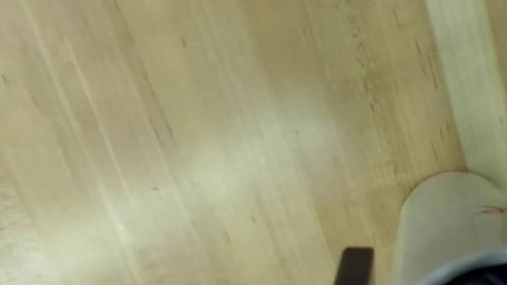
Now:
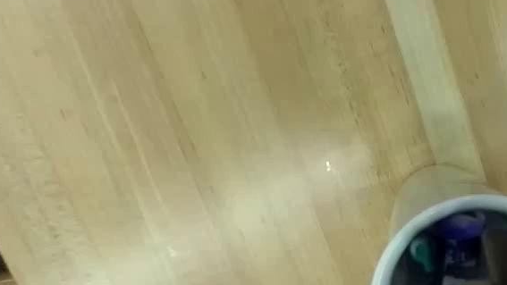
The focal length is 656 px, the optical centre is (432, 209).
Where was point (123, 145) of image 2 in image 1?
[83, 123]
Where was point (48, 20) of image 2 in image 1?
out of view
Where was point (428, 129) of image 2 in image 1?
[459, 120]
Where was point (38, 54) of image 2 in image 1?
out of view
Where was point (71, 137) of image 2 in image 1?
[18, 110]
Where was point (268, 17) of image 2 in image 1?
out of view
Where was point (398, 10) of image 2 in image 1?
out of view
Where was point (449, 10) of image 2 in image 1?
out of view
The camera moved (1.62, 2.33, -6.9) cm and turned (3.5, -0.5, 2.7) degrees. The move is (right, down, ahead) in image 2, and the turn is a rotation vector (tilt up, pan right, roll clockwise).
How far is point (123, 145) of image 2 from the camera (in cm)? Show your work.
In image 1: (83, 123)
Lens distortion: small
Corrected for the turn = (83, 123) rotated by (-3.5, 0.5, -2.7) degrees = (89, 180)
Disparity in y = 180 − 145 = 35 px
Pixels from centre = 180 − 209 = -29 px
Depth = (focal length × move down − pixels from centre × move ahead) / disparity = (656 × 2.33 − (-29) × (-6.9)) / 35 = (1528.48 − 200.1) / 35 = 1328.38 / 35 = 38.0 cm
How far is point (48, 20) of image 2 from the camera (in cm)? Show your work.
In image 1: out of view, so can't triangulate
Depth ≈ 35.4 cm
